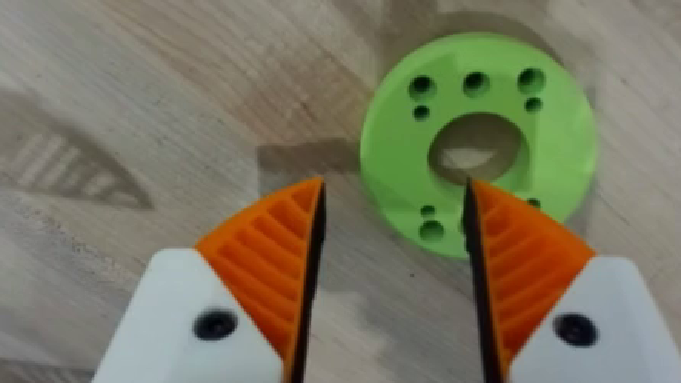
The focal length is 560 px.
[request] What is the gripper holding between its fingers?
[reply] The gripper is not holding anything between its fingers.
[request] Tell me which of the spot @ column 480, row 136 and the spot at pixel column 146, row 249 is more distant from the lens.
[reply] the spot at pixel column 146, row 249
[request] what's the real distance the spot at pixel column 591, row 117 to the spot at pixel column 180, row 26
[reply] about 15.3 cm
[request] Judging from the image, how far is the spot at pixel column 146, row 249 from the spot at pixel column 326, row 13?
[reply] about 13.1 cm
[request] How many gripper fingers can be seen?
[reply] Two fingers.
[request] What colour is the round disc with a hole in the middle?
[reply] The disc is light green.
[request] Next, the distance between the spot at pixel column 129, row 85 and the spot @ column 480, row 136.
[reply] about 13.7 cm
